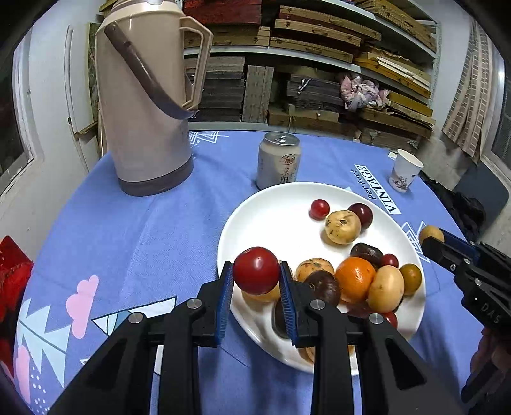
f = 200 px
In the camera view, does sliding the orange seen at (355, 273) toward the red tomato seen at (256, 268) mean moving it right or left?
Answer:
left
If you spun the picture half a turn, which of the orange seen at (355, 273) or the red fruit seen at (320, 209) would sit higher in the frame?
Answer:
the orange
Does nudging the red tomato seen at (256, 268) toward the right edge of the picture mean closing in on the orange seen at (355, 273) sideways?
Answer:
yes
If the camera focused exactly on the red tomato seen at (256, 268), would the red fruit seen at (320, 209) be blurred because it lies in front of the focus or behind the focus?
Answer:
behind the focus
